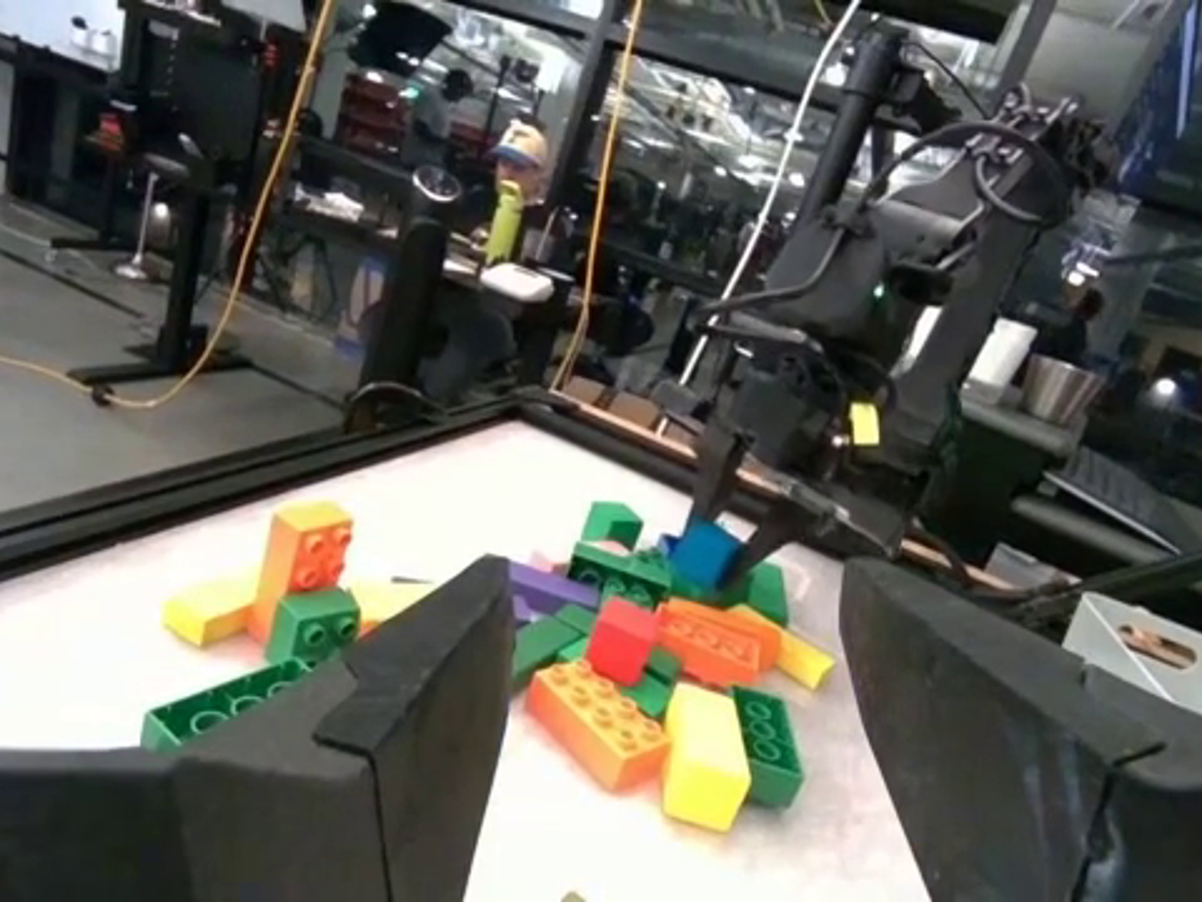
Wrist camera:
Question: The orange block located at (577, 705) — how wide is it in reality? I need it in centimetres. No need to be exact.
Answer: It measures about 4 centimetres.

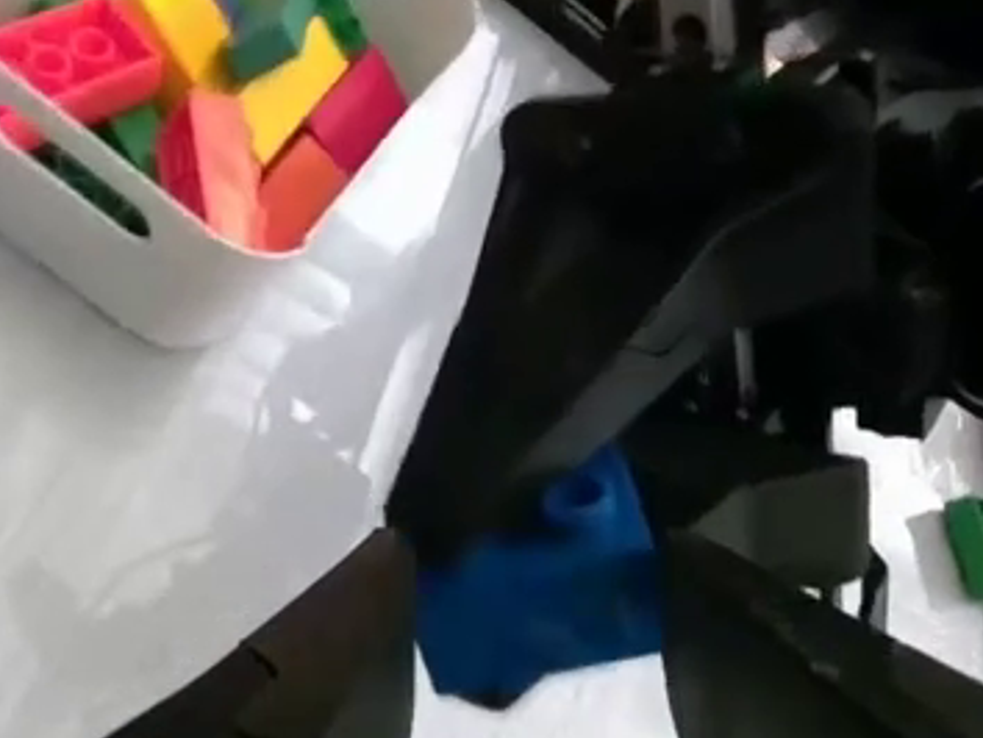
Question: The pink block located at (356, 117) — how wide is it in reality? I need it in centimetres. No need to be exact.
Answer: It measures about 3 centimetres.

